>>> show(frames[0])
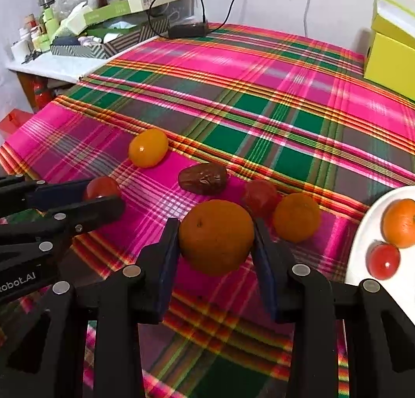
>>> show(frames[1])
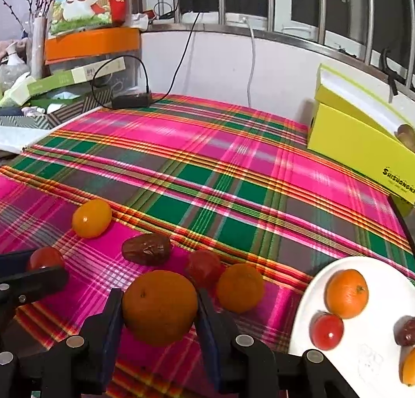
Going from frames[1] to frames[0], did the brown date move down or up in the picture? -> up
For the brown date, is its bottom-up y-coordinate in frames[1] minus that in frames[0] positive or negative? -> negative
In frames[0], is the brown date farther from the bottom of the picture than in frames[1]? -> yes
